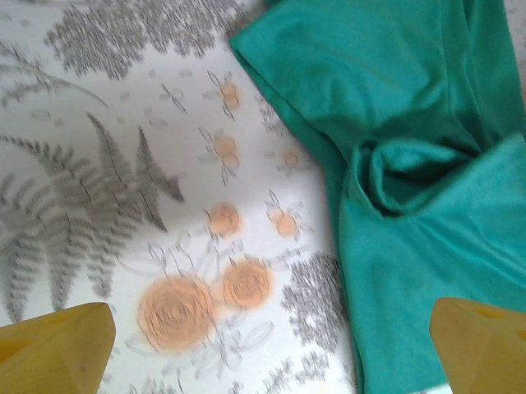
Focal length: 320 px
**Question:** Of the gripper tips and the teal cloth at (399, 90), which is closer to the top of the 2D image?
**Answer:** The teal cloth at (399, 90).

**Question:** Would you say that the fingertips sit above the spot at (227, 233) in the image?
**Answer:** No.

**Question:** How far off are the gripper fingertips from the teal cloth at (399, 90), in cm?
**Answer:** 18.8 cm.

